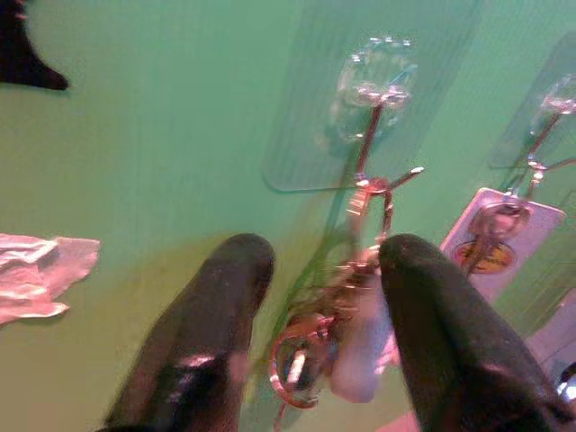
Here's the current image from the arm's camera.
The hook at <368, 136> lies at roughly 11 centimeters from the camera.
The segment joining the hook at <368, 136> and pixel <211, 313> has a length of 7 centimeters.
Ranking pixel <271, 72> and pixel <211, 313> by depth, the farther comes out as pixel <271, 72>.
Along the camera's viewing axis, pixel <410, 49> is 10 centimeters out.
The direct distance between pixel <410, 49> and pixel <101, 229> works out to 10 centimeters.
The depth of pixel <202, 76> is 8 centimeters.
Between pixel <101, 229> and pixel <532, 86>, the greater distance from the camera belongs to pixel <532, 86>.
